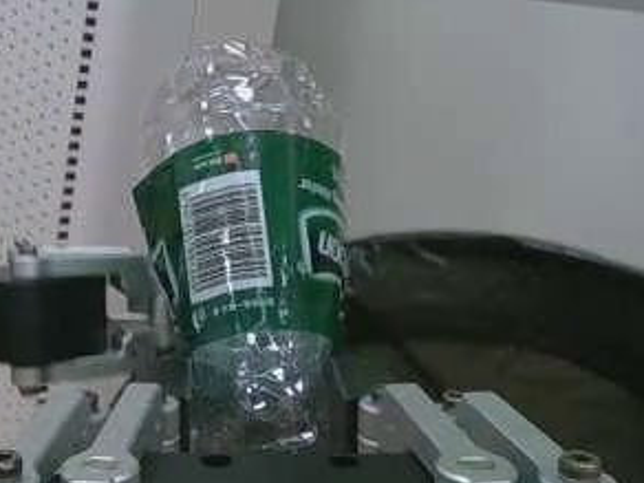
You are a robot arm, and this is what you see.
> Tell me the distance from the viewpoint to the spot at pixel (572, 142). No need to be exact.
Looks like 108cm.
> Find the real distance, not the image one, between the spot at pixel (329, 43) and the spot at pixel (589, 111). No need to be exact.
That's roughly 36cm.
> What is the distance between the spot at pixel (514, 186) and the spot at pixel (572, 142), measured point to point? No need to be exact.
That's roughly 9cm.
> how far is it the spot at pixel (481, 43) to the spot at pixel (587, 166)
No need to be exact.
20cm or so.
